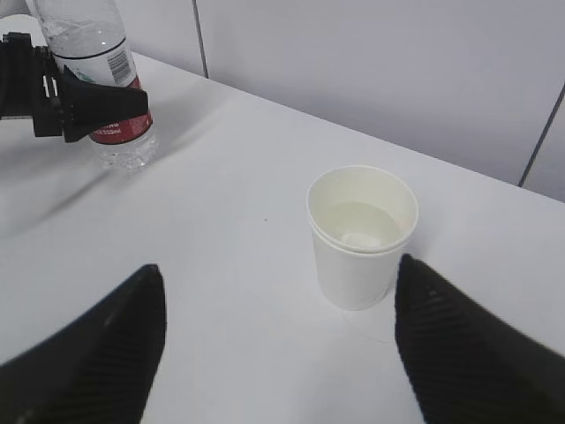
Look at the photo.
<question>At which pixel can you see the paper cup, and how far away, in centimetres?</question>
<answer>(363,234), 35.4 cm</answer>
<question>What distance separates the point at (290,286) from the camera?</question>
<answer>34.7 cm</answer>
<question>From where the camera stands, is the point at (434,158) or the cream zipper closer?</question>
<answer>No cream zipper visible</answer>
